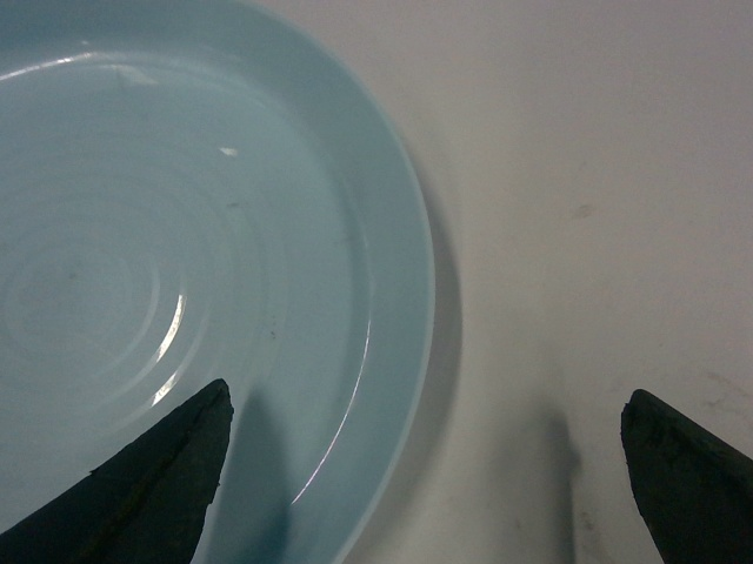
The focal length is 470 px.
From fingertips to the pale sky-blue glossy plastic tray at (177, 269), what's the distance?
About 0.070m

